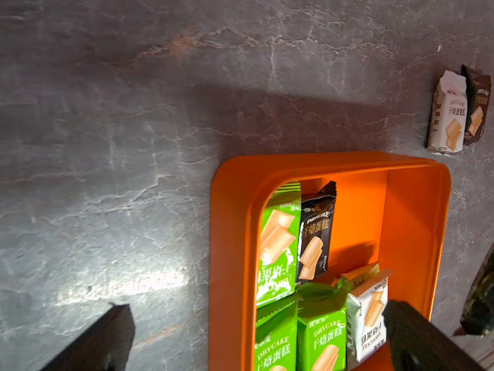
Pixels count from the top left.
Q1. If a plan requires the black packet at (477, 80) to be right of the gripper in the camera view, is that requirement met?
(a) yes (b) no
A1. (a)

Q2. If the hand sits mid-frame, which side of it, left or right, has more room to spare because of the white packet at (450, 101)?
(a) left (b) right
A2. (a)

